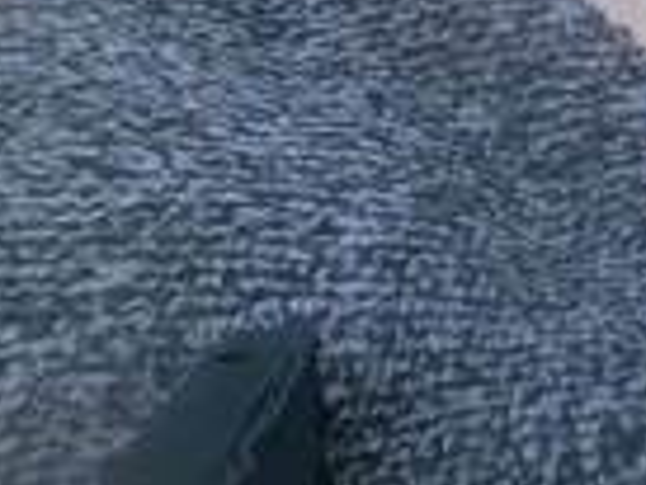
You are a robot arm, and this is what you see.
What depth would a depth sensor at the camera report for the point at (407, 115) (cm)? Use a full sentence.
Looking through the camera, the point at (407, 115) is about 11.5 cm away.
whats closer to the camera the point at (261, 322) or the point at (502, 16)
Use a full sentence.
Of the point at (261, 322) and the point at (502, 16), the lower depth value goes to the point at (261, 322).
Okay, the point at (195, 412) versus the point at (440, 124): which one's closer to the camera? Use a full sentence.
Comparing how far the point at (195, 412) and the point at (440, 124) are from the camera, the nearer is the point at (195, 412).
How far away does the point at (143, 294) sit from the point where this was shot (cm)? Use a full sentence.
Relative to the camera, the point at (143, 294) sits at a depth of 10.1 cm.
need distance the point at (195, 412) to the point at (261, 322)
Report lengths in cm. Use a full sentence.
The Euclidean distance from the point at (195, 412) to the point at (261, 322) measures 2.1 cm.
